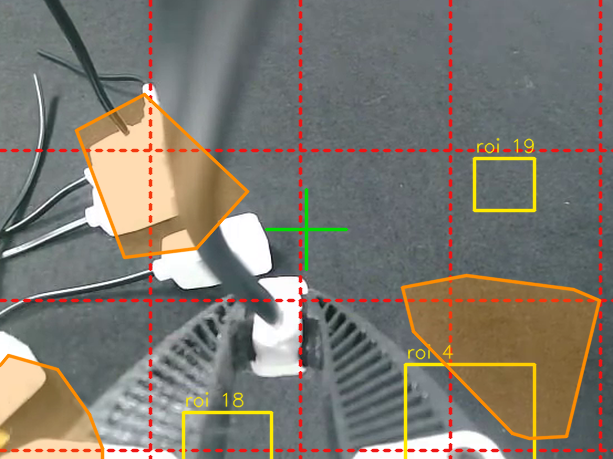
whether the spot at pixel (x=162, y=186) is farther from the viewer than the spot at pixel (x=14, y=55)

No

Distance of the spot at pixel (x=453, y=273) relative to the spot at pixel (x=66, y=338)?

Approximately 186 millimeters

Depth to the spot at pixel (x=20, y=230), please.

Approximately 273 millimeters

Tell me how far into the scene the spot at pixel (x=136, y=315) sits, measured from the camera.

Approximately 244 millimeters

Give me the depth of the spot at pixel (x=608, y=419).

Approximately 200 millimeters

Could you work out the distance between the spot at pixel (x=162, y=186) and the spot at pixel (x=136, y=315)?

Approximately 68 millimeters

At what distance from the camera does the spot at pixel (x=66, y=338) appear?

Approximately 245 millimeters

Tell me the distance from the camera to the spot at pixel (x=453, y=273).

Approximately 234 millimeters

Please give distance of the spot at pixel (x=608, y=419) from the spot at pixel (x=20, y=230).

Approximately 292 millimeters

